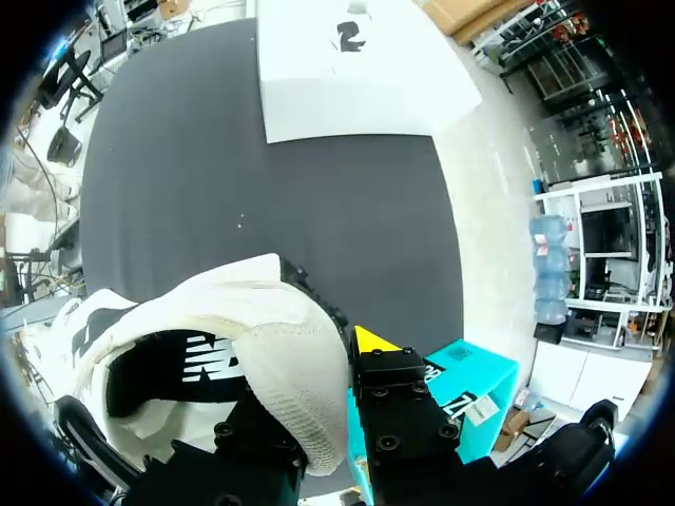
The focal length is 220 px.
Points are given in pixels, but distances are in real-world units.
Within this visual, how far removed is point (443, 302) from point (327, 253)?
0.234 metres

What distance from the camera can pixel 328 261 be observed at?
0.316 meters

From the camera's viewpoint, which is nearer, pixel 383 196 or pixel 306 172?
pixel 306 172

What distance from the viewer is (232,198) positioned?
28.0 cm

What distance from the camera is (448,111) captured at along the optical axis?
0.261m

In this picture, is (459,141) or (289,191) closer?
(289,191)

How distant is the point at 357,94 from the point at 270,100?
95 millimetres

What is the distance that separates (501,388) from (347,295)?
1.100 feet

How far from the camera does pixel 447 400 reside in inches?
8.85

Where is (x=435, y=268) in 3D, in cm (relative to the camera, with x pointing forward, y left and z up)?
(36.5, -17.0, -3.6)

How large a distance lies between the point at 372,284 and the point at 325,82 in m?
0.276

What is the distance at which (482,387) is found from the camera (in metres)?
0.221

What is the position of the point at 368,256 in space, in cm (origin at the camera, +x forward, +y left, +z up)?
(33.2, -4.6, -1.3)

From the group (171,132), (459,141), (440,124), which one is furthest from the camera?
(459,141)

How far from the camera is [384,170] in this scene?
0.341m

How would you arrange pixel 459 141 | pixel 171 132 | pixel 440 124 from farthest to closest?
1. pixel 459 141
2. pixel 440 124
3. pixel 171 132

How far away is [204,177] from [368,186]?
24.8cm

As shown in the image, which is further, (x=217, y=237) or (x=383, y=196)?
(x=383, y=196)

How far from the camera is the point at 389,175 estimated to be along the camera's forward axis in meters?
0.343

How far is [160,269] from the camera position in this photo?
24.9 cm

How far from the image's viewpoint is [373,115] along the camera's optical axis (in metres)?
0.267

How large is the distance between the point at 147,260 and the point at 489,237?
2.121 ft

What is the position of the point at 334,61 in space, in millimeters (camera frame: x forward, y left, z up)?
(166, 3, 186)
